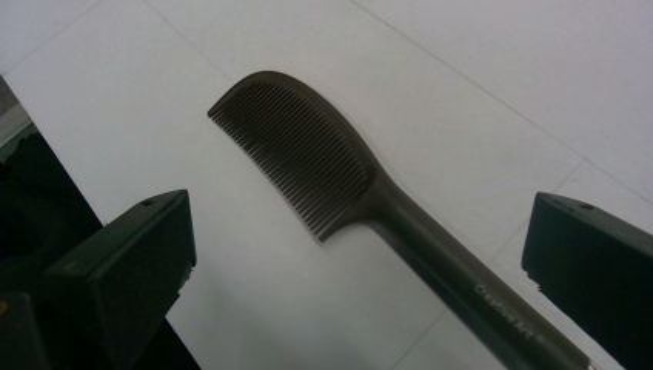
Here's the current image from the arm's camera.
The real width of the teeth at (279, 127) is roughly 4.5 centimeters.
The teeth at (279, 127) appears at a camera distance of 18.4 centimeters.
